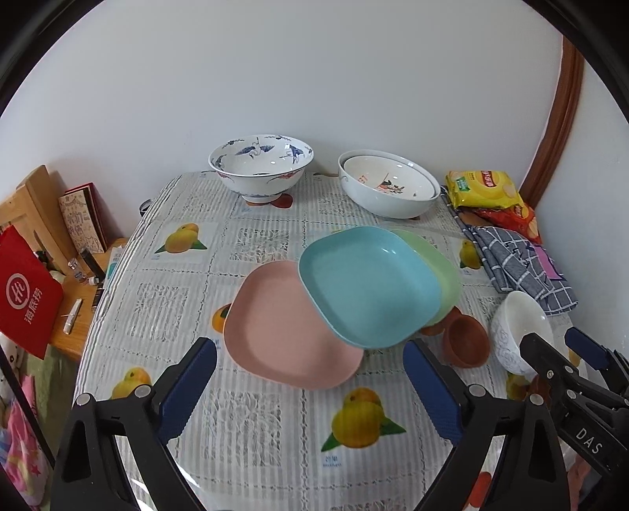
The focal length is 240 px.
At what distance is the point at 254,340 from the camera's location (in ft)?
0.804

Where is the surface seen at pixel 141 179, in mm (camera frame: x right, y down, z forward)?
(-424, -236, 463)

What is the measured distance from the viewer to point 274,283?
0.931 ft

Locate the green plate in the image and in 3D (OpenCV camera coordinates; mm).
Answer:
(440, 263), at (192, -15, 323)

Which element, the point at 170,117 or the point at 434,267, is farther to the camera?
the point at 170,117

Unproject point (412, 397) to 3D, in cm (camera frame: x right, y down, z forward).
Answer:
(11.0, 13.3, 22.0)

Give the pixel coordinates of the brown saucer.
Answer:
[432,328]

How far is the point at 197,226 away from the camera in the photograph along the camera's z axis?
352mm

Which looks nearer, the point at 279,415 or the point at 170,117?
the point at 279,415

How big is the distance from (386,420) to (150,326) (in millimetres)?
285

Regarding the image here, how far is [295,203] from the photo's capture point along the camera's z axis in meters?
0.410

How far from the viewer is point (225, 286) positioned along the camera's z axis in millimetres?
289

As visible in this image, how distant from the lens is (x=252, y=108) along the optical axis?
38.9 cm

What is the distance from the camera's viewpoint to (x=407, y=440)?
18.9 cm

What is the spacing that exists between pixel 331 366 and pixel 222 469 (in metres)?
0.154

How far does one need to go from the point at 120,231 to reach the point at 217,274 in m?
0.541

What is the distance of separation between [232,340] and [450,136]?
23.41 inches

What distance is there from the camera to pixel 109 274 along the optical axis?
42.0 cm

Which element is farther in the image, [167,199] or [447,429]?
[167,199]
